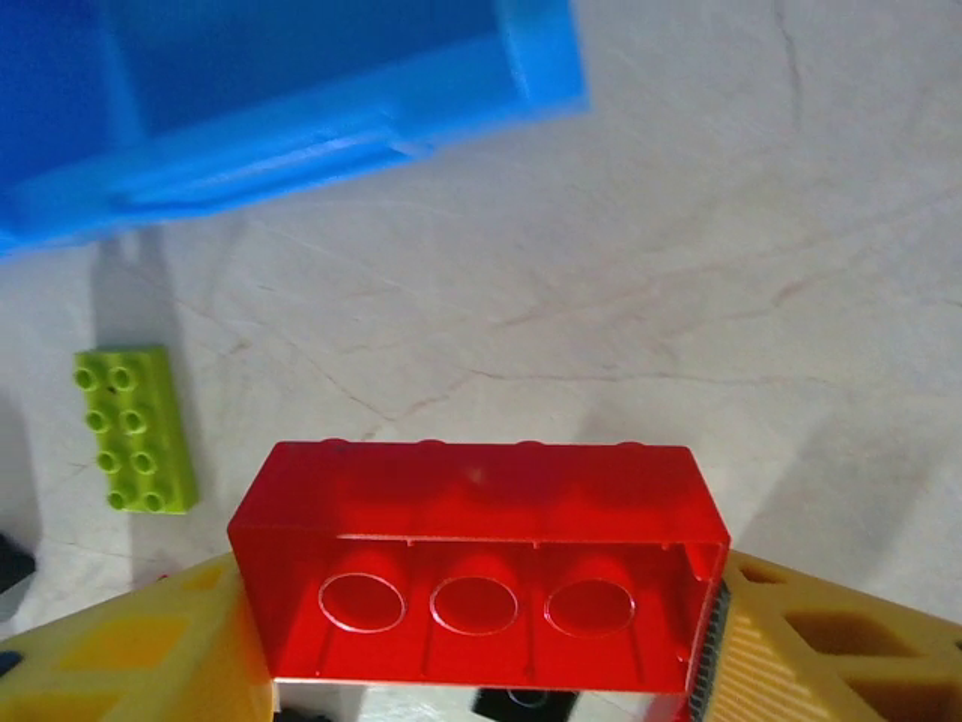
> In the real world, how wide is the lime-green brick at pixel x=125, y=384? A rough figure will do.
0.03 metres.
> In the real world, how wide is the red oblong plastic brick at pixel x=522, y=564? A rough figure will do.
0.04 metres.
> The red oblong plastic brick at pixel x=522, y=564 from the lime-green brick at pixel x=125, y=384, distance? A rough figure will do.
0.18 metres.
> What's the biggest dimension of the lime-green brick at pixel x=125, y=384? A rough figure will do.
0.06 metres.
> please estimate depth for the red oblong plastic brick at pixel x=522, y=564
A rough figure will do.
0.08 metres.
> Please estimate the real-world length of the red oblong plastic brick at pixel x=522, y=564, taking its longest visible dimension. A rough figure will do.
0.06 metres.
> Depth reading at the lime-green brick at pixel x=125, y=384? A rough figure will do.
0.21 metres.
